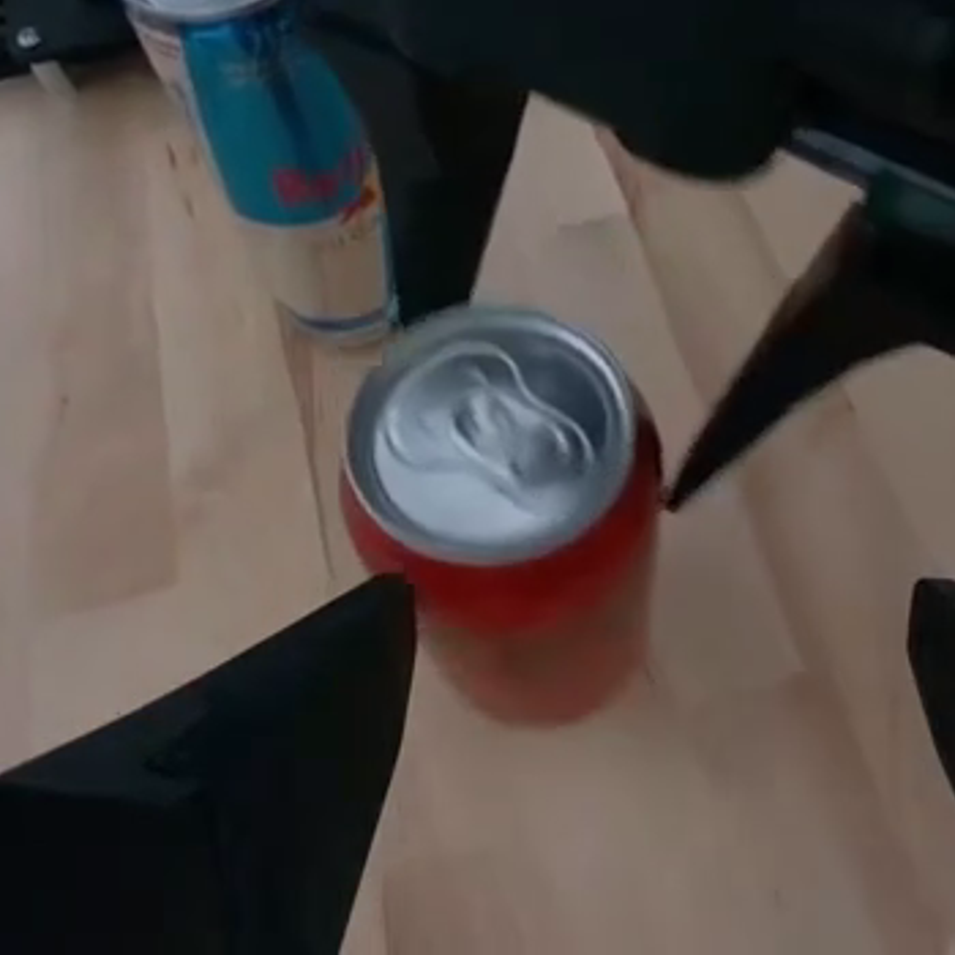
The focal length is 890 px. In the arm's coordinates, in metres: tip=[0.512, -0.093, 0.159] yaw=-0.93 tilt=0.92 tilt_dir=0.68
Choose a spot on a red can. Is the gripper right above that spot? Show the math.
Red can: at (497, 506)
Going straight down, the gripper lands at: (672, 851)
Error right in the picture: about -0.031 m
Error up in the picture: about 0.037 m
Picture right, in the arm's axes = (cos(yaw), sin(yaw)) = (cos(-0.93), sin(-0.93)) = (0.598, -0.802)
Picture up, in the arm's axes = (-sin(yaw), cos(yaw)) = (0.802, 0.598)
Move = error right * picture right + error up * picture up = -0.031 * (0.598, -0.802) + 0.037 * (0.802, 0.598) = (0.011, 0.047) m
New position = tip + move = (0.512, -0.093) + (0.011, 0.047) = (0.523, -0.046) m
Distance to move = sqrt(0.011^2 + 0.047^2) = 0.048 m
Lined up (within 0.02 m)? 0.048 >= 0.02, so no
